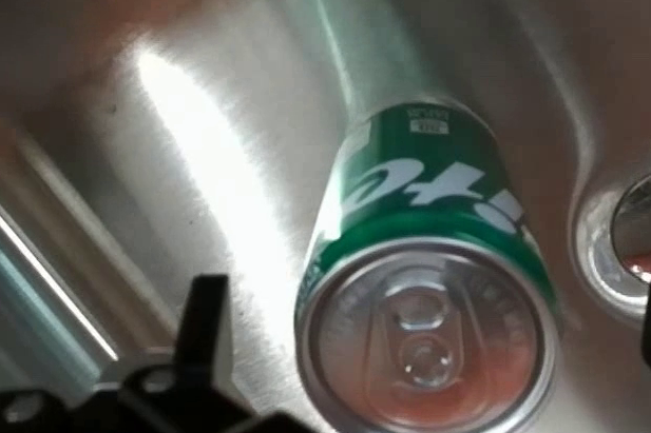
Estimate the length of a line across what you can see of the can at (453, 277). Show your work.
Real size ≈ 5.0 cm
Opposite edges: (299, 289), (546, 270)
Apparent size = √((546 - 299)² + (289 - 270)²) = 248 px
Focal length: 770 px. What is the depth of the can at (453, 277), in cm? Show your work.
Depth = focal length · real size / apparent size = 770 · 5.0 / 248 = 15.5 cm
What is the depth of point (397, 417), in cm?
16.6
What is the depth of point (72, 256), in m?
0.256
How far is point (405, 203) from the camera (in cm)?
16.3
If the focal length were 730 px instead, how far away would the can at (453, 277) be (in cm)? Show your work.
Depth = focal length · real size / apparent size = 730 · 5.0 / 248 = 14.7 cm
